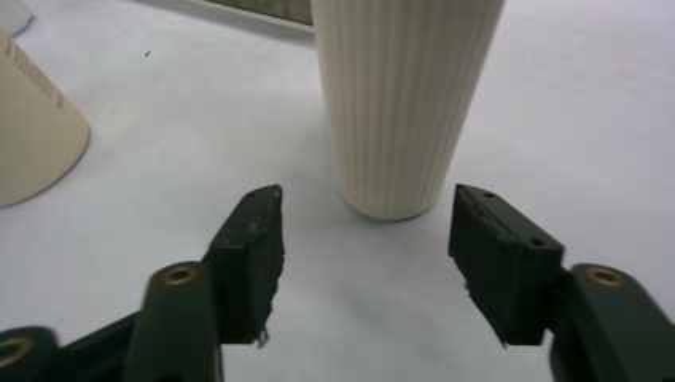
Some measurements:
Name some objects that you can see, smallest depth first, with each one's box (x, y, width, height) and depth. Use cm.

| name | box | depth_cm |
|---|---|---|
| white ribbed cup | [312, 0, 191, 220] | 10.5 |
| beige paper cup | [0, 30, 89, 177] | 18.2 |

